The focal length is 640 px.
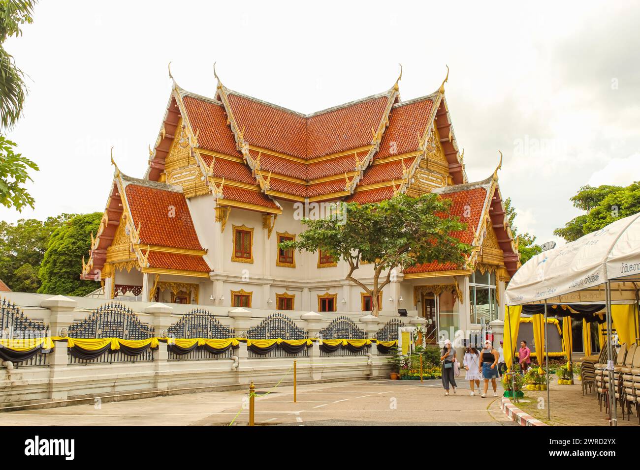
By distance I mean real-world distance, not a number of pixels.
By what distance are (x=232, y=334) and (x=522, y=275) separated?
874 cm

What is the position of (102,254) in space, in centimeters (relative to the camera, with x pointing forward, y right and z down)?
(2720, -931, 83)

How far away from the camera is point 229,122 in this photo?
100 ft

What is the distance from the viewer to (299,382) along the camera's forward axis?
19.4 meters

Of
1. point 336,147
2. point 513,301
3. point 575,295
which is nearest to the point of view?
point 513,301

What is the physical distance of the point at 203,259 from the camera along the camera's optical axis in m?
26.6

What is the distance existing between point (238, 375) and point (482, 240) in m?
12.3

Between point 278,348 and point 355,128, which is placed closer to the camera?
point 278,348

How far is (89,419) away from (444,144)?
23.6 m

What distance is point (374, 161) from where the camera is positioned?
2994 cm

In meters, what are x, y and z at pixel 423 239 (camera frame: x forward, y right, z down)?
(22.75, 3.69, 0.17)

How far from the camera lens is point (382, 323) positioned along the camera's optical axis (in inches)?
911

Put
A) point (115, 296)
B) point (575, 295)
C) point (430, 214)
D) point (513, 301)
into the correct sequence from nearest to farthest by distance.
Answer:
point (513, 301) → point (575, 295) → point (430, 214) → point (115, 296)

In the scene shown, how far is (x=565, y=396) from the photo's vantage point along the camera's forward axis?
15352mm

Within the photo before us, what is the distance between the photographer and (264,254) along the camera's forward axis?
28281mm

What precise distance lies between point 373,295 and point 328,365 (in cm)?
417

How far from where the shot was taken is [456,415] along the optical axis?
12.2 m

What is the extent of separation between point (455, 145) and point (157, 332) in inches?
769

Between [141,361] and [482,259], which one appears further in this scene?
[482,259]

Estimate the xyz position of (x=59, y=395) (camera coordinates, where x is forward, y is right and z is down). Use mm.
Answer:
(12797, -5230, 3221)

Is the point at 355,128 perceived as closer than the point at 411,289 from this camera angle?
No

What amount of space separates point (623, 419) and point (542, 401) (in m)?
2.73

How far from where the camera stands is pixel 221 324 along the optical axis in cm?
1767
